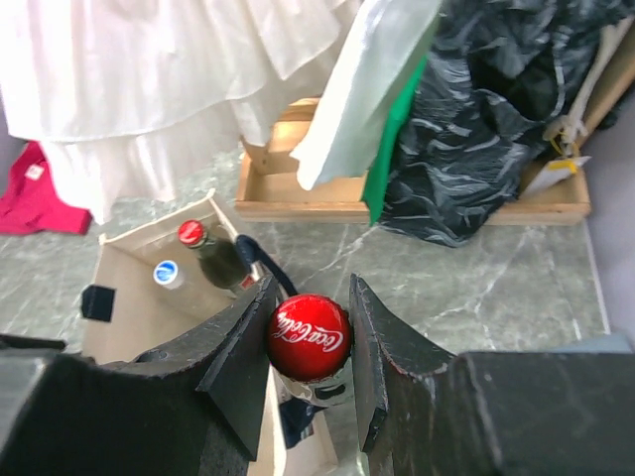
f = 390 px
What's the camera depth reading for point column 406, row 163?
That's 17.3 inches.
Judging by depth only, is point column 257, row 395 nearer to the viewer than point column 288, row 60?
yes
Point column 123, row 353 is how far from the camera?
Roughly 17.2 inches.
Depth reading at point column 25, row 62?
Close to 12.9 inches.
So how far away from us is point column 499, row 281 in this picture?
Roughly 24.3 inches.
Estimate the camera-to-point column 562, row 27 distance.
Somewhere near 12.9 inches.
